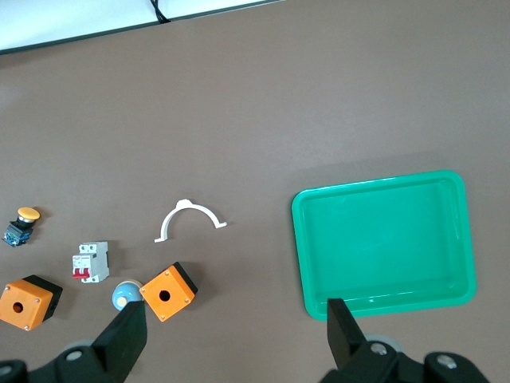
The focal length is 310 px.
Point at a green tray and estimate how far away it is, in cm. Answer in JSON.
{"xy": [383, 243], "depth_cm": 62.3}
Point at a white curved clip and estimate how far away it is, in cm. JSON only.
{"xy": [185, 203], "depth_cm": 62.8}
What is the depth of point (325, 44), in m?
0.62
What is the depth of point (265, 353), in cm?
64.5
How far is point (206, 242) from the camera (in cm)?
64.4
